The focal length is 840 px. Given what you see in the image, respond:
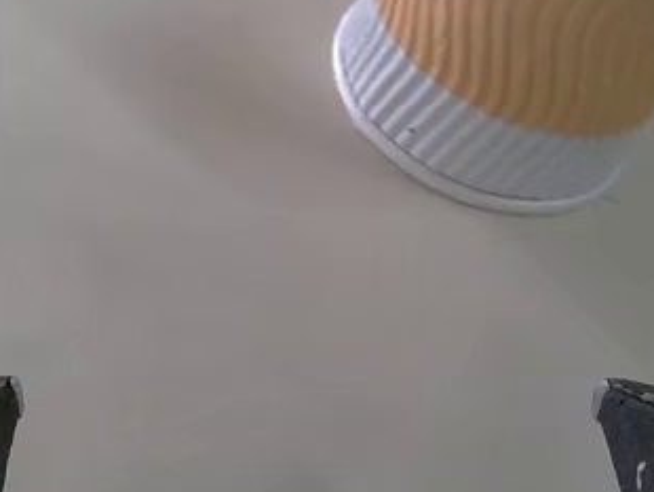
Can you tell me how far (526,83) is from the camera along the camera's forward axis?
0.158 m

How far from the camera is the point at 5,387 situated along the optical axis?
0.093 meters

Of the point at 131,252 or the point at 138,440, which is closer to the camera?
the point at 138,440

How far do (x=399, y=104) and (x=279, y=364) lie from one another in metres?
0.061

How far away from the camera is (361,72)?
0.184m

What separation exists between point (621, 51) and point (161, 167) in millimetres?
85

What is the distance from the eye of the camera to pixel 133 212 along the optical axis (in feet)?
0.517

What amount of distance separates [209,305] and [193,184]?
0.029 meters

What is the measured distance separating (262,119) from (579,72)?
0.065 m

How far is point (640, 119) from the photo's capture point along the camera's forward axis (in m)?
0.168

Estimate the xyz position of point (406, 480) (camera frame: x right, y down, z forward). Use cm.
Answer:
(1.3, 3.8, 13.4)

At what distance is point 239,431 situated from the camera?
0.433 ft

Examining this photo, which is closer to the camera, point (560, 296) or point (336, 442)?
point (336, 442)

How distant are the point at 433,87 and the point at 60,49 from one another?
3.10 inches

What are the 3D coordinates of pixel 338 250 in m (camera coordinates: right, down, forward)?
(0.002, 0.001, 0.167)

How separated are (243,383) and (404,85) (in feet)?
0.228

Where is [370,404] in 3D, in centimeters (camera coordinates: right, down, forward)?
(0.7, 2.8, 14.4)

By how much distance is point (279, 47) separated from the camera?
19.8 centimetres

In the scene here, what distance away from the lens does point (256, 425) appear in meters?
0.134

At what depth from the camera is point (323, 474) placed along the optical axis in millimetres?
132
